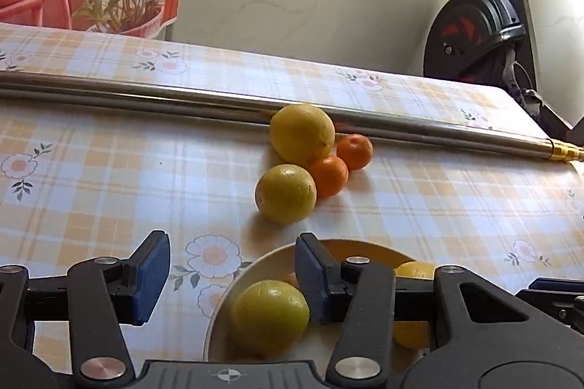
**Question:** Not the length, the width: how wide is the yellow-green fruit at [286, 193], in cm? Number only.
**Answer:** 4.7

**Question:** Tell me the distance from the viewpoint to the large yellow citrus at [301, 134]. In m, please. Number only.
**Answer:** 0.372

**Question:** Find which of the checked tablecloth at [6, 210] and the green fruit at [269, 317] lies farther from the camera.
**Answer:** checked tablecloth

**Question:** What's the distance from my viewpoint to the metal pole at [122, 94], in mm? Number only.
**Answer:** 406

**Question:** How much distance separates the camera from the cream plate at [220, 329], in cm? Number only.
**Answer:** 23.0

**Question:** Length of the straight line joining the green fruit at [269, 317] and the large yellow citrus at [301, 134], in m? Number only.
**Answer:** 0.187

